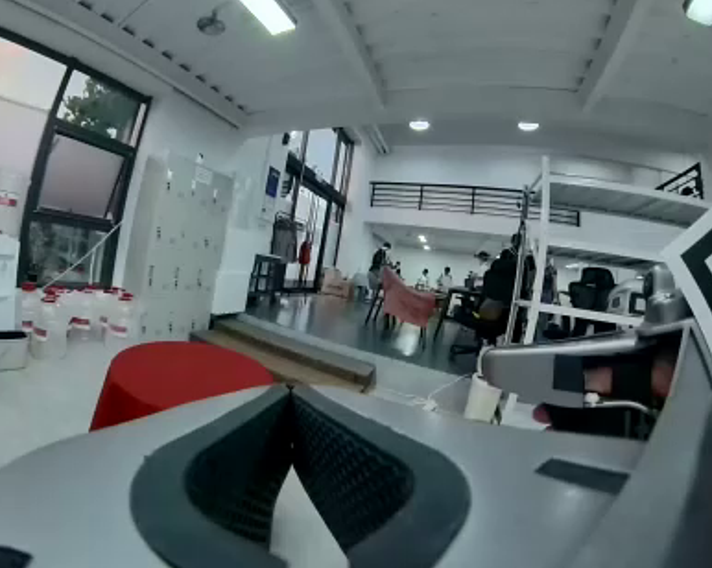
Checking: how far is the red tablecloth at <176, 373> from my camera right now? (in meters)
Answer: Estimated at 0.68 metres.
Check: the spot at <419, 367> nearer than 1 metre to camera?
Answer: No
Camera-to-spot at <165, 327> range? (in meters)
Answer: About 2.18 metres from the camera.
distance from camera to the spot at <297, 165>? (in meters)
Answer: The depth is 4.45 metres.
